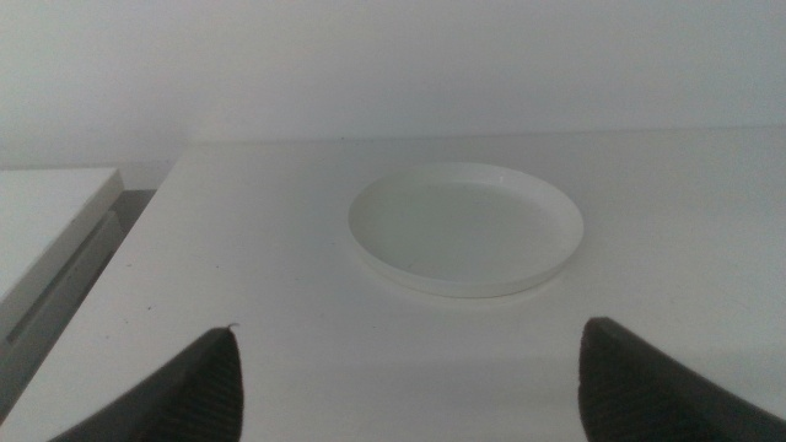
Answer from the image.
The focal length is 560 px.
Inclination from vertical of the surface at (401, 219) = 89°
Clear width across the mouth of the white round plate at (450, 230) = 7 inches
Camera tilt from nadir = 59°
